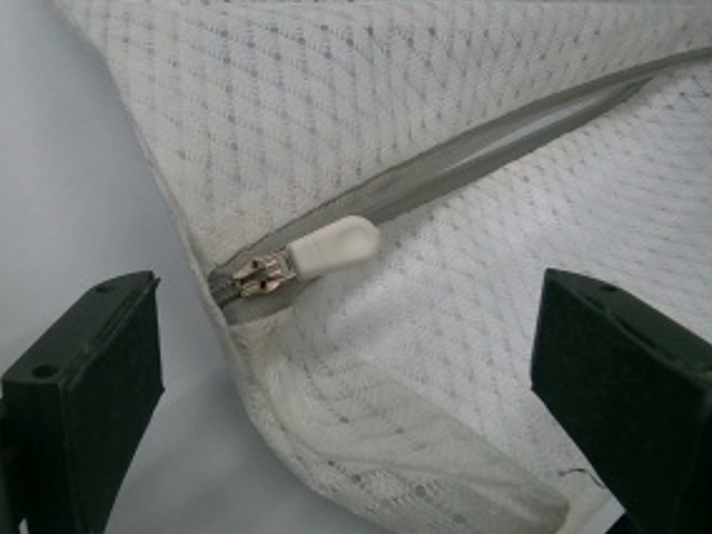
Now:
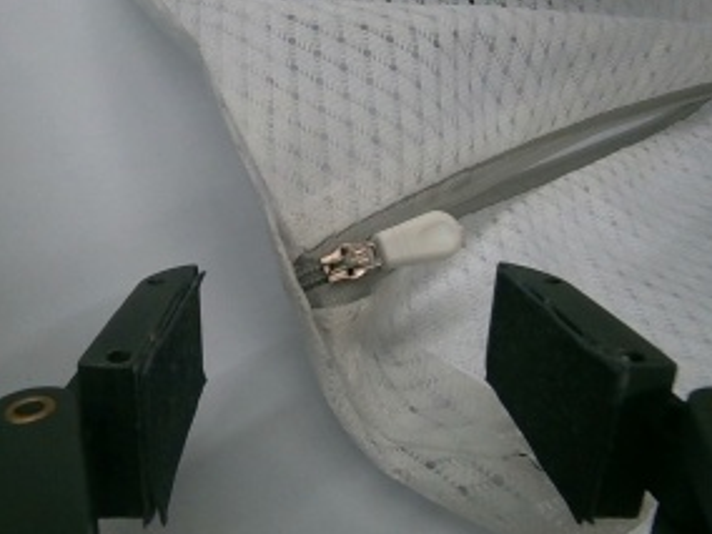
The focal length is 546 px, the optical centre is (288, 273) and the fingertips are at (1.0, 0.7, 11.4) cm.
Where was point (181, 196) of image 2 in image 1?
[108, 215]
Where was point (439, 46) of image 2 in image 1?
[353, 44]
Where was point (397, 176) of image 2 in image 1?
[313, 182]
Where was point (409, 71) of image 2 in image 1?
[322, 72]
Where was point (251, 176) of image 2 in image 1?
[163, 192]
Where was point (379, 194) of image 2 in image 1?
[295, 202]
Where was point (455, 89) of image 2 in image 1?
[372, 87]
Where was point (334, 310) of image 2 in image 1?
[249, 326]
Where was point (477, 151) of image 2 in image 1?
[401, 150]
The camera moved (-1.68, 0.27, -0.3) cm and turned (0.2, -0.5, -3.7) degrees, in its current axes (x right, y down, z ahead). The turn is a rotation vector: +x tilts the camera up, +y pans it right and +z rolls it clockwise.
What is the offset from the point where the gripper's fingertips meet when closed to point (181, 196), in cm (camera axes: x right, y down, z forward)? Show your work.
In image 1: (108, 215)
Lens distortion: small
Corrected for the turn = (108, 215) rotated by (-0.2, 0.5, 3.7) degrees = (117, 206)
Shift in x = 117 - 181 = -64 px
Pixels from centre = 117 - 288 = -171 px
Depth = (focal length · move right - pixels from centre · move ahead) / shift = (546 · (-1.68) - (-171) · (-0.3)) / (-64) = (-917.28 - 51.3) / (-64) = -968.58 / (-64) = 15.1 cm
Right of the camera = (x - centre x) · depth / focal length = (181 - 288) · 15.1 / 546 = -3.0 cm
Down from the camera = (y - centre y) · depth / focal length = (196 - 273) · 15.1 / 546 = -2.1 cm
Offset = (right, down, depth) - fingertips = (-3.0, -2.1, 15.1) - (1.0, 0.7, 11.4) = (-4.0, -2.8, 3.7) cm
Between the fingers? no
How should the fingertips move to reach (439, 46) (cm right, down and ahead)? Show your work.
In image 1: (353, 44)
Lens distortion: small
Corrected for the turn = (353, 44) rotated by (-0.2, 0.5, 3.7) degrees = (372, 51)
Shift in x = 372 - 439 = -67 px
Pixels from centre = 372 - 288 = 84 px
Depth = (focal length · move right - pixels from centre · move ahead) / shift = (546 · (-1.68) - 84 · (-0.3)) / (-67) = (-917.28 - (-25.2)) / (-67) = -892.08 / (-67) = 13.3 cm
Right of the camera = (x - centre x) · depth / focal length = (439 - 288) · 13.3 / 546 = 3.7 cm
Down from the camera = (y - centre y) · depth / focal length = (46 - 273) · 13.3 / 546 = -5.5 cm
Offset = (right, down, depth) - fingertips = (3.7, -5.5, 13.3) - (1.0, 0.7, 11.4) = (2.7, -6.2, 1.9) cm
Between the fingers? no
